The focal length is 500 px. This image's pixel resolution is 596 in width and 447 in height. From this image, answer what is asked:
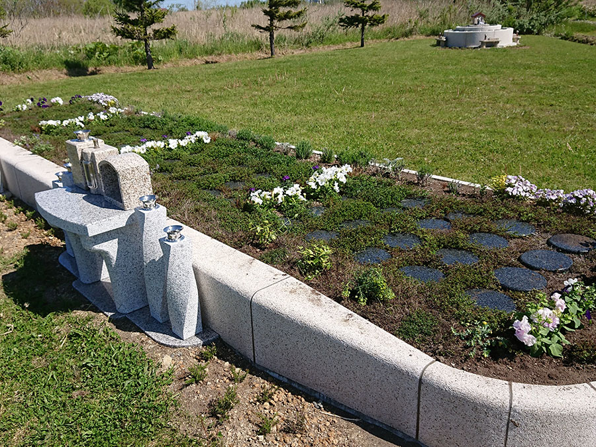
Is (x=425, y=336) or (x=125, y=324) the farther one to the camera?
(x=125, y=324)

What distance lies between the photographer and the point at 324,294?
3.23 metres

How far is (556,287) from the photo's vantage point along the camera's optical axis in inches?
133

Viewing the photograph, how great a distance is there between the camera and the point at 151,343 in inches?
132

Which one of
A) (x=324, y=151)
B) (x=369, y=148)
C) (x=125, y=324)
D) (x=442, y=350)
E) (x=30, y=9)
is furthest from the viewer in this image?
(x=30, y=9)

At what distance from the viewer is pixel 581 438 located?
2.25 meters

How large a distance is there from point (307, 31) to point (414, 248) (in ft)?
69.7

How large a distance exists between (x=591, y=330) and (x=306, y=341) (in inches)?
62.3

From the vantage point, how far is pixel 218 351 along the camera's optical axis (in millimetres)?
3284

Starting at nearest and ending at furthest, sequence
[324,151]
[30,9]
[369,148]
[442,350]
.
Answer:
[442,350] → [324,151] → [369,148] → [30,9]

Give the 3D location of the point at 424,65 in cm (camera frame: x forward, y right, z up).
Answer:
(1590, 391, 492)

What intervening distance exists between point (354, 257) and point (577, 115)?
23.6ft

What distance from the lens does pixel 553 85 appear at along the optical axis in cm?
1199

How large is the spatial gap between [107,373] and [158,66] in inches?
669

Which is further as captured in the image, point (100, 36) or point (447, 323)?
point (100, 36)

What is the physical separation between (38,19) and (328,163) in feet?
61.9

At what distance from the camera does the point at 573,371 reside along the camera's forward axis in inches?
99.8

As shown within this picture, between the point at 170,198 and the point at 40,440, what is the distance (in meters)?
2.84

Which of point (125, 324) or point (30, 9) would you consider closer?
point (125, 324)

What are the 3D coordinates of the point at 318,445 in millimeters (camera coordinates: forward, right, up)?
(2578, 101, -1129)

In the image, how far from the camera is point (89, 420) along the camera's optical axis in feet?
8.76

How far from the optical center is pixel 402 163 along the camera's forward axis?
5989 mm

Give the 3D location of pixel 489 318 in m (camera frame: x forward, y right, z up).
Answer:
(2.94, 1.09, -0.54)
